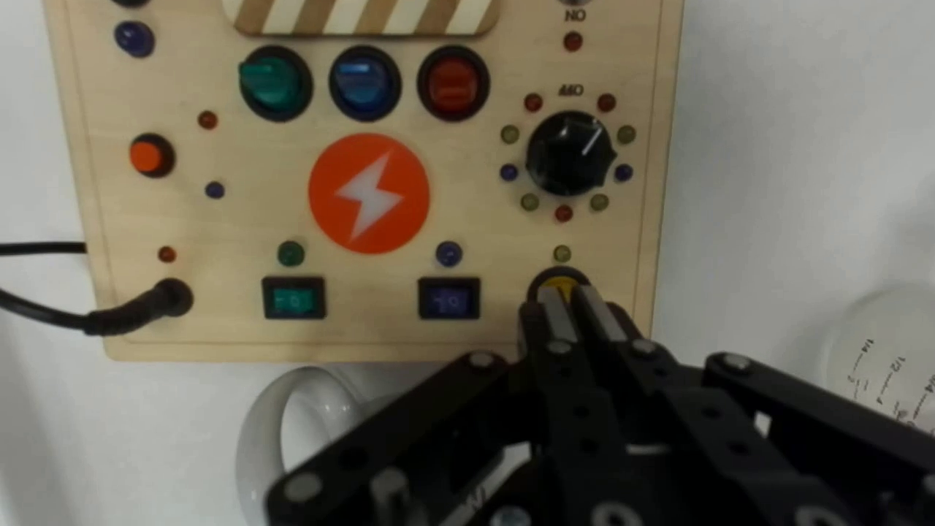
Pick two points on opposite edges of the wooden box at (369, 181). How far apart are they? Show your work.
Physical span ≈ 19.7 cm
Edges: (75, 181), (665, 181)
Span in the image = 665 − 75 = 590 px
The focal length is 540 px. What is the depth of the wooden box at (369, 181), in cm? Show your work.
Depth = focal length × physical span ÷ span in the image = 540 × 19.7 ÷ 590 = 18.0 cm
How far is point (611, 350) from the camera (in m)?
0.134
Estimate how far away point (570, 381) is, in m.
0.112
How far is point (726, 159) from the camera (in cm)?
19.8
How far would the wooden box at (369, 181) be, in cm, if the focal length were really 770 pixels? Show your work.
Depth = focal length × physical span ÷ span in the image = 770 × 19.7 ÷ 590 = 25.7 cm
